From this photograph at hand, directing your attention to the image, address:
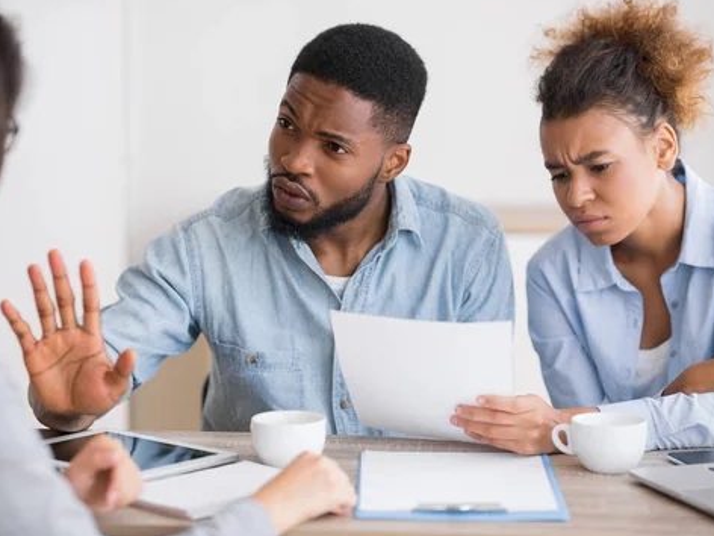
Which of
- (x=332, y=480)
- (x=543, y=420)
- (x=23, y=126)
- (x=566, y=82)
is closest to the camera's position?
(x=332, y=480)

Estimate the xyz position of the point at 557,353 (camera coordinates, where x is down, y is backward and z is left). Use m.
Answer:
(0.17, -2.05, -0.39)

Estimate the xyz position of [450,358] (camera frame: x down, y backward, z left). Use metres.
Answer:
(0.13, -1.50, -0.13)

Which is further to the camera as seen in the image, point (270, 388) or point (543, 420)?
point (270, 388)

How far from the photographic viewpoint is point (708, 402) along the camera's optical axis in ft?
5.20

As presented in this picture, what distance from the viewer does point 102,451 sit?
48.0 inches

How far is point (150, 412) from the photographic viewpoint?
11.2ft

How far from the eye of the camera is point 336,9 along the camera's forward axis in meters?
3.28

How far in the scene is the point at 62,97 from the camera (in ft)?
10.5

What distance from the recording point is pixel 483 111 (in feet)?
10.8

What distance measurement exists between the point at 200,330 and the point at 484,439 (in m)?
0.76

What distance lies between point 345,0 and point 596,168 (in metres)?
1.59

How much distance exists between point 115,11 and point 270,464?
2.14 metres

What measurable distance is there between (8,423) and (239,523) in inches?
11.4

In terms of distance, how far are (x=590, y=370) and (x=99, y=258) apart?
1.76 meters

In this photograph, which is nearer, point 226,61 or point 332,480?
point 332,480

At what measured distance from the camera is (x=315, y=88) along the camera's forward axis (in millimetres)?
1960

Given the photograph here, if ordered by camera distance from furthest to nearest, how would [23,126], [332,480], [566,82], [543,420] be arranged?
[23,126]
[566,82]
[543,420]
[332,480]

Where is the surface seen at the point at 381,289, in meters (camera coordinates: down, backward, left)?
(0.04, -2.06, -0.05)

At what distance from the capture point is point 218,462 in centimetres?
144

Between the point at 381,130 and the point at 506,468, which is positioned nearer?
the point at 506,468

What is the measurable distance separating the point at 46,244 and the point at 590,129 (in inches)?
77.5

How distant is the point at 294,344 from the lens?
198 cm
